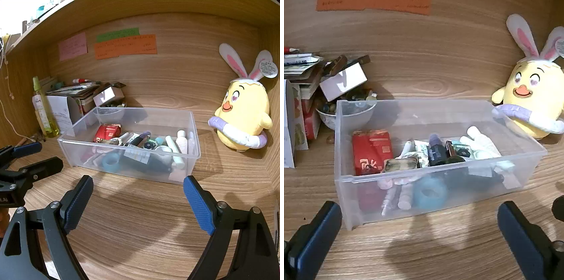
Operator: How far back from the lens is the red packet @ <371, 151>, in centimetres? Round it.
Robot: 28 cm
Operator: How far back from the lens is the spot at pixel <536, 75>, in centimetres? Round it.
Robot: 35 cm
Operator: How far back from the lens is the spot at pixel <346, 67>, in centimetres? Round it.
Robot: 30 cm
